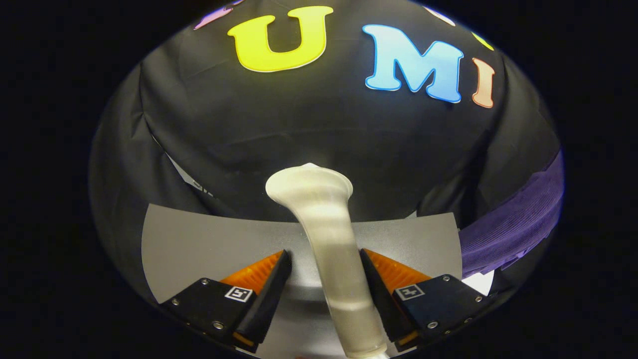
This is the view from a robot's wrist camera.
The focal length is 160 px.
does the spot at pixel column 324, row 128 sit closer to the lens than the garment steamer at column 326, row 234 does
no
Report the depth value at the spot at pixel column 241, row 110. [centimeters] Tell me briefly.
About 44 cm from the camera.
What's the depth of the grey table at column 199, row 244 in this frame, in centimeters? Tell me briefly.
15 cm or so.
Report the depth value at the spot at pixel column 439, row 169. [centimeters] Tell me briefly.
72 cm, roughly.
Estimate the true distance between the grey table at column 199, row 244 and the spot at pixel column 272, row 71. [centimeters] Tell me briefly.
Estimated: 50 cm.
